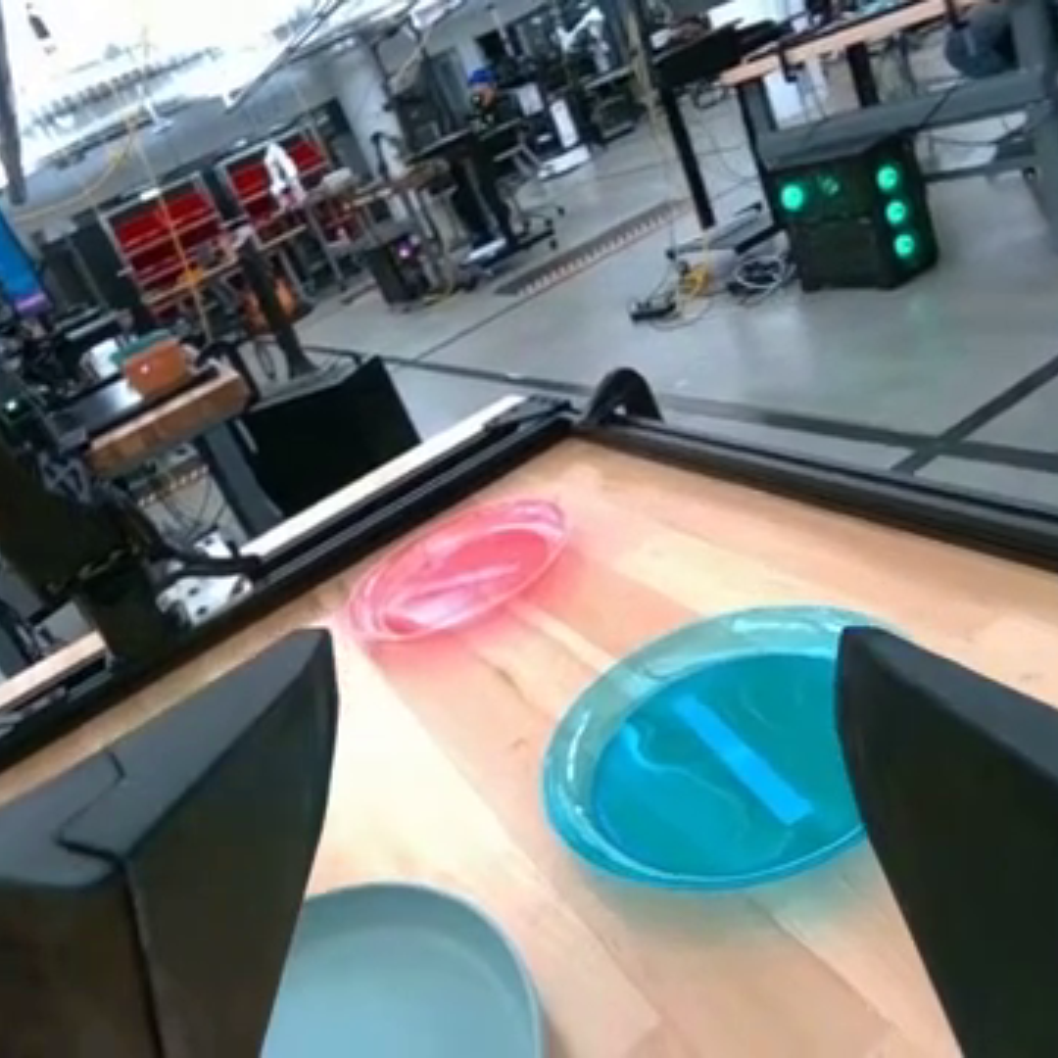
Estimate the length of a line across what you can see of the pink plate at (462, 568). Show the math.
Real span: about 15.8 cm
Edges: (357, 631), (565, 515)
Span in pixels = sqrt((565 - 357)^2 + (631 - 515)^2) = 238 px
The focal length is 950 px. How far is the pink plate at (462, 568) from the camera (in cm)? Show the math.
Distance = focal length * real span / span in pixels = 950 * 15.8 / 238 = 63.1 cm
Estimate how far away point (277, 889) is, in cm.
8.4
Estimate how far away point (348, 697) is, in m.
0.546
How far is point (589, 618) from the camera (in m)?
0.519
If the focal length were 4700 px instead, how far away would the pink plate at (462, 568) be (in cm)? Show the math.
Distance = focal length * real span / span in pixels = 4700 * 15.8 / 238 = 312.0 cm
